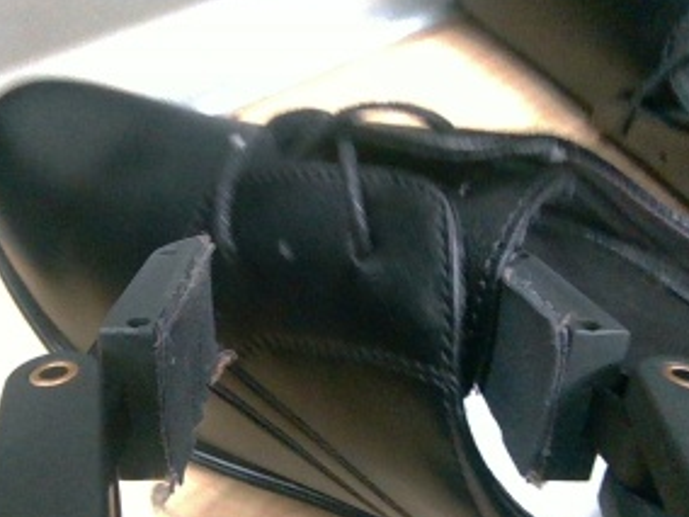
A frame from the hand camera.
- I wonder if the point at (x=18, y=496) is further away from the camera than the shoe at (x=345, y=231). (yes/no)
(Use "null" if it's out of view.)
- No
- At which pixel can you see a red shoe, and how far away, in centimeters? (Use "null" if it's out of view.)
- null
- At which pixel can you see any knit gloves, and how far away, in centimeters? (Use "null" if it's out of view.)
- null
